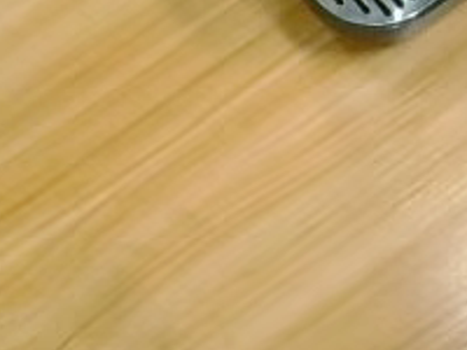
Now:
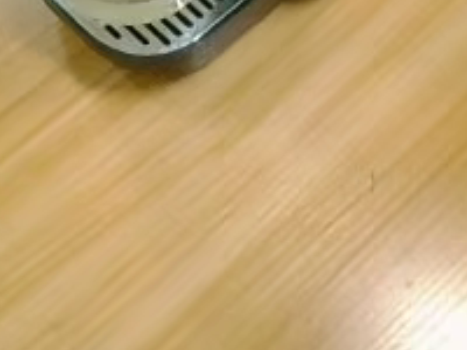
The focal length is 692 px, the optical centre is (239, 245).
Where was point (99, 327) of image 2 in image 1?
[288, 280]
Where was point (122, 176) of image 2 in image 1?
[323, 138]
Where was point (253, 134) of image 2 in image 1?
[456, 111]
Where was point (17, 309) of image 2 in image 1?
[217, 252]
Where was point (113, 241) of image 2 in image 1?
[308, 201]
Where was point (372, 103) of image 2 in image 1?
out of view
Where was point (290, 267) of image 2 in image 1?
out of view
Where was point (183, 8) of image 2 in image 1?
out of view
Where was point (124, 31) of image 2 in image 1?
out of view
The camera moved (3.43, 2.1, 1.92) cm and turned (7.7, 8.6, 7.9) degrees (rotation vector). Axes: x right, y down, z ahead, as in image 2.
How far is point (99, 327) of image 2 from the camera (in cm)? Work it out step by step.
Match in image 1: (288, 280)
Lens distortion: small
With the camera's turn undone = (288, 280) rotated by (-7.7, -8.6, -7.9) degrees = (195, 374)
Disparity in x = 195 − 99 = 96 px
Pixels from centre = 195 − 239 = -44 px
Depth = (focal length × move right − pixels from centre × move ahead) / disparity = (692 × 3.43 − (-44) × 1.92) / 96 = (2373.56 − (-84.48)) / 96 = 2458.04 / 96 = 25.6 cm
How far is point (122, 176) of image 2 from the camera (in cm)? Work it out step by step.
Match in image 1: (323, 138)
Lens distortion: small
With the camera's turn undone = (323, 138) rotated by (-7.7, -8.6, -7.9) degrees = (210, 229)
Disparity in x = 210 − 122 = 88 px
Pixels from centre = 210 − 239 = -29 px
Depth = (focal length × move right − pixels from centre × move ahead) / disparity = (692 × 3.43 − (-29) × 1.92) / 88 = (2373.56 − (-55.68)) / 88 = 2429.24 / 88 = 27.6 cm
